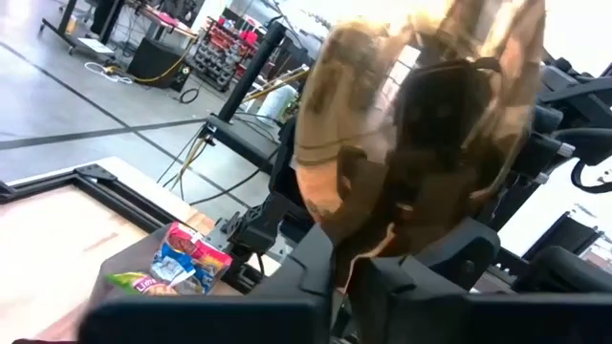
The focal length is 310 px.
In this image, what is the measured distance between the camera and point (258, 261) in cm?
74.6

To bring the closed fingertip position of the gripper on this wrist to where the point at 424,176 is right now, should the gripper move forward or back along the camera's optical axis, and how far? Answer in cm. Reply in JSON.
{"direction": "back", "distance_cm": 3.8}

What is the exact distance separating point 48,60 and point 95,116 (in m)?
1.13

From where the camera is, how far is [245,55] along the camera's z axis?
4.88 metres

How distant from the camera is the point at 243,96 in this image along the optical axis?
1.18 m

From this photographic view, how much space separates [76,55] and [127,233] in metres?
4.46

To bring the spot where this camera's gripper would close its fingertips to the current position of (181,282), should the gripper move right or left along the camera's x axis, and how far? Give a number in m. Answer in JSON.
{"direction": "left", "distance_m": 0.208}

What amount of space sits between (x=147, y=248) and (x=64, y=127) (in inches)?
103.57

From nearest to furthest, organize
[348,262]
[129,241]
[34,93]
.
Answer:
1. [348,262]
2. [129,241]
3. [34,93]

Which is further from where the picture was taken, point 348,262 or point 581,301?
point 348,262

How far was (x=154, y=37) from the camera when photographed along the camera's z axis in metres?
4.44

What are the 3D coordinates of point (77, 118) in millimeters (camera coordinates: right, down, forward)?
(-2001, -486, 2659)

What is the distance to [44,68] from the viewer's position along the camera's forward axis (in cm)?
309.7

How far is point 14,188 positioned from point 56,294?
22.3 centimetres

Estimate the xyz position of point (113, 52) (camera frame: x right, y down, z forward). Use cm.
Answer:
(-273.0, -171.9, 428.5)

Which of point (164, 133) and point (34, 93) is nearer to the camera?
point (34, 93)

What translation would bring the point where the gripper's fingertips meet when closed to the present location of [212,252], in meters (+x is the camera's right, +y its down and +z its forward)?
(-0.171, 0.111, 0.408)

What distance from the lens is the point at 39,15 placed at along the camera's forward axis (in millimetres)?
3782

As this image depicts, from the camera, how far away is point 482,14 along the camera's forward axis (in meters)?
0.06

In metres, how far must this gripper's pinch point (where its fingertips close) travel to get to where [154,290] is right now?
0.41

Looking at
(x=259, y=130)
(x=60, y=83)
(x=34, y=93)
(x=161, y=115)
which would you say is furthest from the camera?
(x=161, y=115)

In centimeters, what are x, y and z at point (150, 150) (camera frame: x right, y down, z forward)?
(-150.8, -23.4, 294.2)

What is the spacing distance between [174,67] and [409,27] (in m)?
5.20

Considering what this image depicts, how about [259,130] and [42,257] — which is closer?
[42,257]

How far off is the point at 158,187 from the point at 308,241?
0.81m

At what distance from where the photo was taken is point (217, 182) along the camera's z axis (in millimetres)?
3153

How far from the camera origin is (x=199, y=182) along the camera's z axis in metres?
2.95
